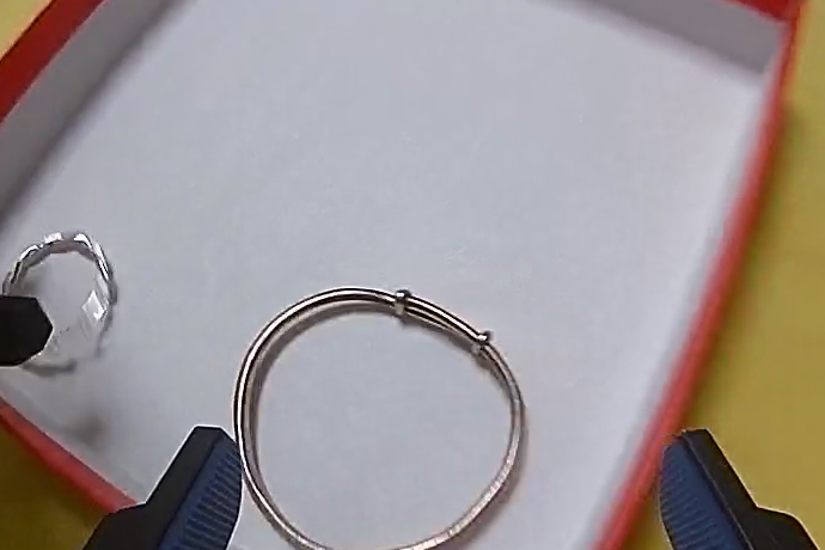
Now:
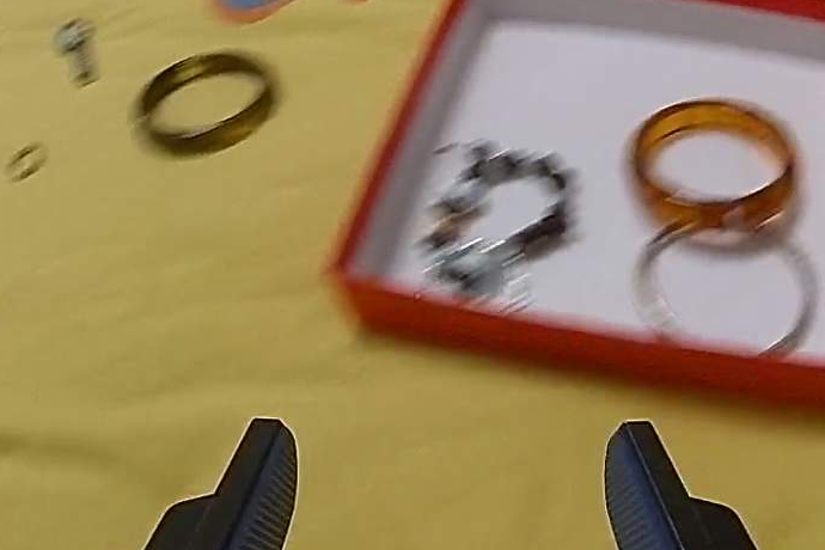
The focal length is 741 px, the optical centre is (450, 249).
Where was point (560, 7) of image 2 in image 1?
out of view
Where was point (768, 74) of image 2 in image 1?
[629, 64]
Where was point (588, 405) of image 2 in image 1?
hidden
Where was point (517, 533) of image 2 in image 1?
out of view
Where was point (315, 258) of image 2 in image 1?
out of view
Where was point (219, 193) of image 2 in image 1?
out of view
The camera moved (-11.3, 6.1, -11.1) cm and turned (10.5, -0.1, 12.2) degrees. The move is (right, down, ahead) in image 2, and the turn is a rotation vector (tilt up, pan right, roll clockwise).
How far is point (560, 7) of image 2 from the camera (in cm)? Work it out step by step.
Match in image 1: out of view, so can't triangulate
Depth ~ 37.5 cm
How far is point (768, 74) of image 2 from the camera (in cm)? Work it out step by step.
Match in image 1: (629, 64)
Lens distortion: too large to triangulate
Depth ~ 34.2 cm
